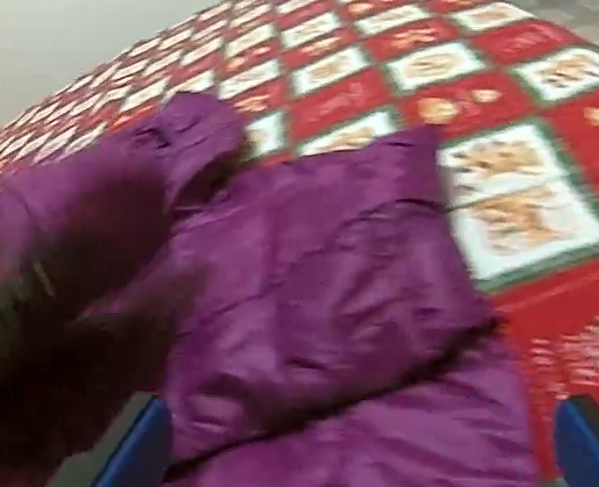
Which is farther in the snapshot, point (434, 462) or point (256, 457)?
point (256, 457)

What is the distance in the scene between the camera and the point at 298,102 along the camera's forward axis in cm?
50.7

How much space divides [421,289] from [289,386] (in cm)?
6.6

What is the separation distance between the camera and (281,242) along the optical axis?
0.30 meters

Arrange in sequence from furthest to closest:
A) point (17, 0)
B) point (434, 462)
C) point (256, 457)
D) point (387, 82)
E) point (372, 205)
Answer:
point (17, 0), point (387, 82), point (372, 205), point (256, 457), point (434, 462)

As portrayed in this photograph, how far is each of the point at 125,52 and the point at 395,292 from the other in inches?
45.99

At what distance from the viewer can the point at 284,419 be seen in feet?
0.70

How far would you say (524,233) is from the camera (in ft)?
0.86

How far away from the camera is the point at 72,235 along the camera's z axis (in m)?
0.24

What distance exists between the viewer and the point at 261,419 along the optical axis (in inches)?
8.49

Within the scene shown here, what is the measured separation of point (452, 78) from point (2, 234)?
35.8 centimetres

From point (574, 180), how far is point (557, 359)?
0.413ft

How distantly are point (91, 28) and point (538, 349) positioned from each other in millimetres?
2075

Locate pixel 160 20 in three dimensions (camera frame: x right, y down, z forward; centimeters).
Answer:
(-54.6, -84.6, 189.2)

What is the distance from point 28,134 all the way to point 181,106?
0.64 meters

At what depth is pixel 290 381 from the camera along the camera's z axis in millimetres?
214

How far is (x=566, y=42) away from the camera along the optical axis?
400 mm

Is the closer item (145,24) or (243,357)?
(243,357)

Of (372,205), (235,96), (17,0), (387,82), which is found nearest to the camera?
(372,205)

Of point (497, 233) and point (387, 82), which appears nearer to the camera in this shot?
point (497, 233)

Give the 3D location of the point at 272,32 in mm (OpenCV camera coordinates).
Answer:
(-44, -302, 730)

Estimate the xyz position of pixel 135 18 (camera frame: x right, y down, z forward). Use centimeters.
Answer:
(-64.5, -85.3, 187.2)

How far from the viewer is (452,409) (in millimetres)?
190
